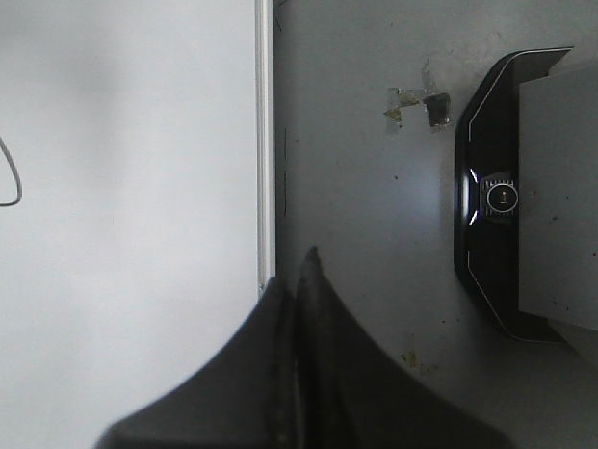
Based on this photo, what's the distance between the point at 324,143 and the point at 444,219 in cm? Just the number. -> 30.5
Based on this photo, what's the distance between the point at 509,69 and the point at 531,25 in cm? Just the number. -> 16.4
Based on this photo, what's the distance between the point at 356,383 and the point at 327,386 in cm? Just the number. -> 0.7
